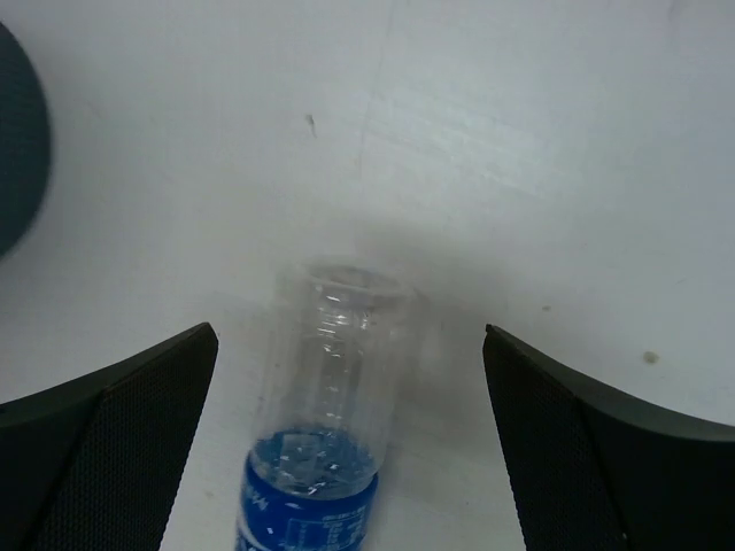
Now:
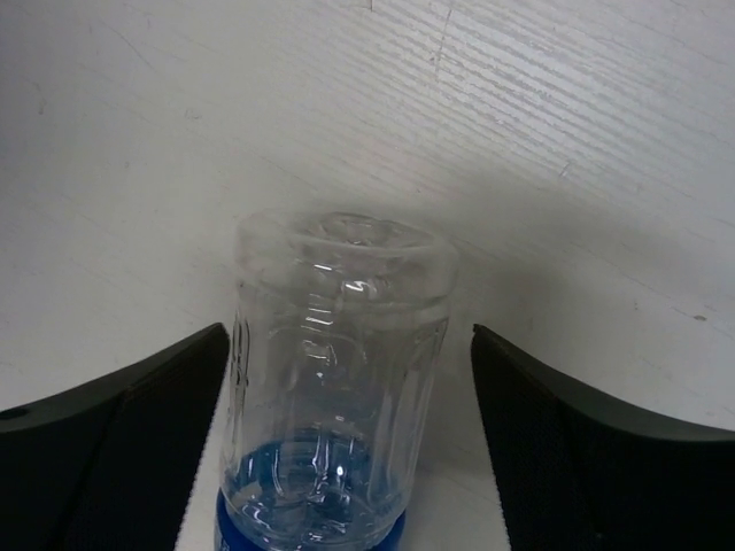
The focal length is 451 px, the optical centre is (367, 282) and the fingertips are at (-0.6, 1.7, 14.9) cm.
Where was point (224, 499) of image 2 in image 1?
[252, 464]
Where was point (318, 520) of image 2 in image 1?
[323, 471]
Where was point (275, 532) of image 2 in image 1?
[293, 479]
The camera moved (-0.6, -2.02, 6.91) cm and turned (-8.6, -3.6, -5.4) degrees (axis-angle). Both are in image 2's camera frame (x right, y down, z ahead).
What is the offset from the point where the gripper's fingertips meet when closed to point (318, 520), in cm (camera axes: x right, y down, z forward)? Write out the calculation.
Same point in image 1: (323, 471)
Lens distortion: small
Without the rotation = (323, 471) rotated by (8.6, 3.6, 5.4) degrees = (339, 392)
Disparity in y = 392 - 520 = -128 px
Pixels from centre = 392 - 282 = 110 px
Depth = (focal length × move down - pixels from centre × move ahead) / disparity = (451 × (-2.02) - 110 × 6.91) / (-128) = (-911.02 - 760.1) / (-128) = -1671.12 / (-128) = 13.1 cm
Right of the camera = (x - centre x) × depth / focal length = (318 - 367) × 13.1 / 451 = -1.4 cm
Down from the camera = (y - centre y) × depth / focal length = (520 - 282) × 13.1 / 451 = 6.9 cm
Offset = (right, down, depth) - fingertips = (-1.4, 6.9, 13.1) - (-0.6, 1.7, 14.9) = (-0.8, 5.2, -1.8) cm
Would closing now pinch that exact spot? no
